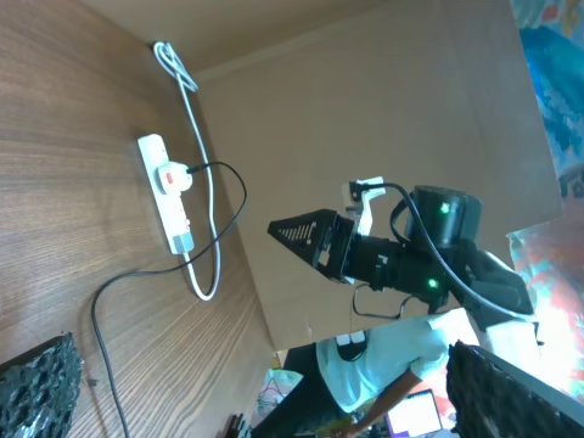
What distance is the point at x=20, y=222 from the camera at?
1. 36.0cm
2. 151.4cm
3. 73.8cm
1
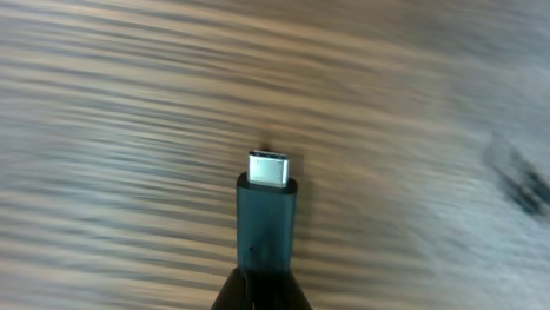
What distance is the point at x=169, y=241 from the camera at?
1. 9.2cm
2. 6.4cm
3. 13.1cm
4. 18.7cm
1
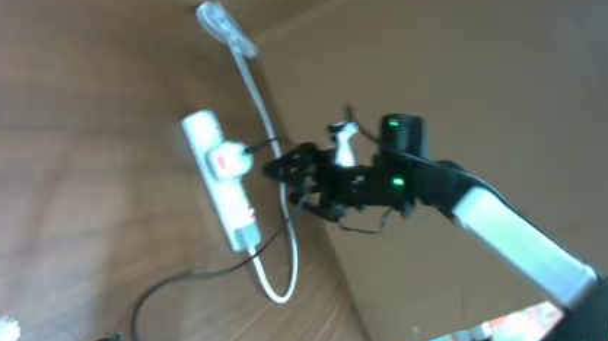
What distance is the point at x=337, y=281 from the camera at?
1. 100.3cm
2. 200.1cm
1
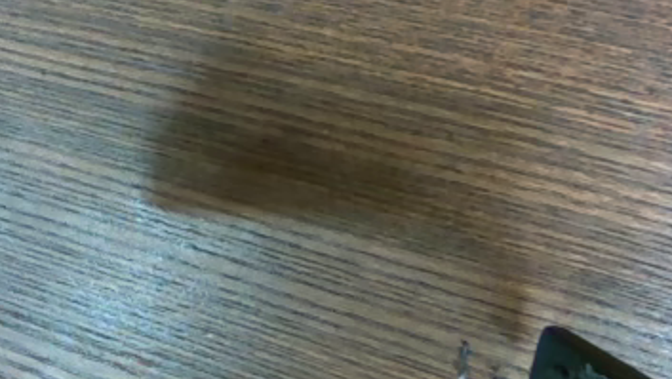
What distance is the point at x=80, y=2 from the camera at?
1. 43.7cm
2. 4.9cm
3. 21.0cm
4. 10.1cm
4
